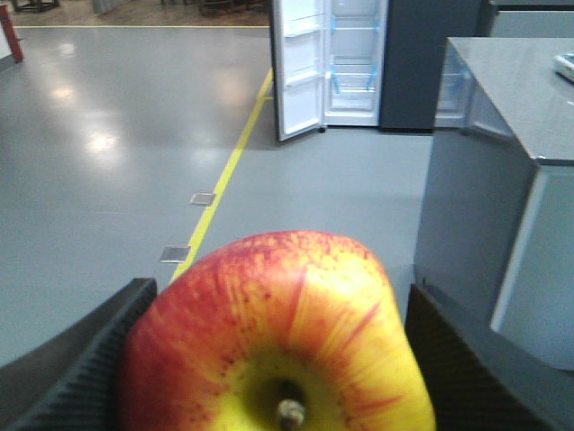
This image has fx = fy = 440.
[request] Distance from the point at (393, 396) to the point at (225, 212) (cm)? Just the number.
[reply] 218.4
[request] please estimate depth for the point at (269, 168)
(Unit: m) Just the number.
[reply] 2.602
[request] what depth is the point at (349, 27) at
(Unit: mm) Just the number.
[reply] 3068
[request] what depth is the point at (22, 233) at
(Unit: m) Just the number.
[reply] 2.166
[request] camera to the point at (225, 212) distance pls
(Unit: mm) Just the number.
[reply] 2245
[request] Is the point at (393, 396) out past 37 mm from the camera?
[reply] Yes.
